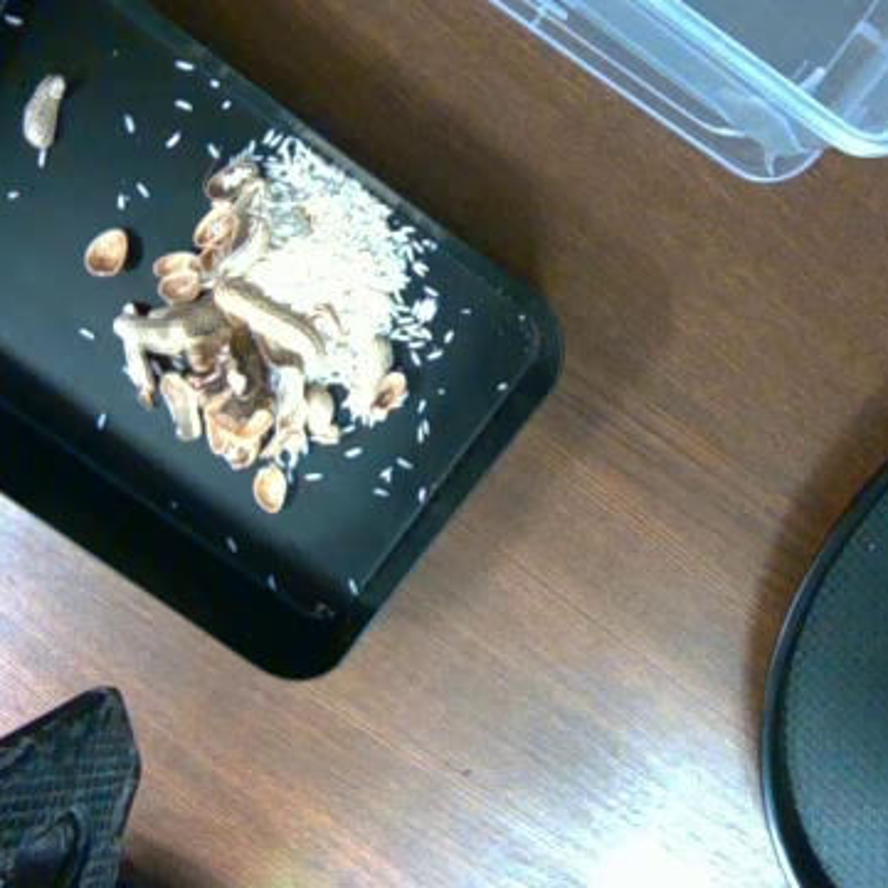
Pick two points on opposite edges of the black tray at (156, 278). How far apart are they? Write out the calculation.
Real size ≈ 18.7 cm
Edges: (10, 494), (275, 104)
Apparent size = sqrt((275 - 10)^2 + (494 - 104)^2) = 472 px
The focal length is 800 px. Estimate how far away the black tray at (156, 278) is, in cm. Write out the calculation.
Depth = focal length * real size / apparent size = 800 * 18.7 / 472 = 31.7 cm
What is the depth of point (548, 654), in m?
0.364
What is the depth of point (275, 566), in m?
0.357
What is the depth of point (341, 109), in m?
0.316
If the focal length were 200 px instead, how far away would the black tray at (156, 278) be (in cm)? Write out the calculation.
Depth = focal length * real size / apparent size = 200 * 18.7 / 472 = 7.9 cm
